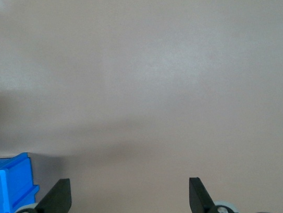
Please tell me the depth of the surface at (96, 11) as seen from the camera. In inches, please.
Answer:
24.7 inches.
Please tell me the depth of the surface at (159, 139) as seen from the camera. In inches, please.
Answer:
26.0 inches.
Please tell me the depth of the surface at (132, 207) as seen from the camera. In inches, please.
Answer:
27.1 inches.
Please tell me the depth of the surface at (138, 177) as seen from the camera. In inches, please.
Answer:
26.7 inches.
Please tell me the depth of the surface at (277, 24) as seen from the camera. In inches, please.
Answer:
24.1 inches.
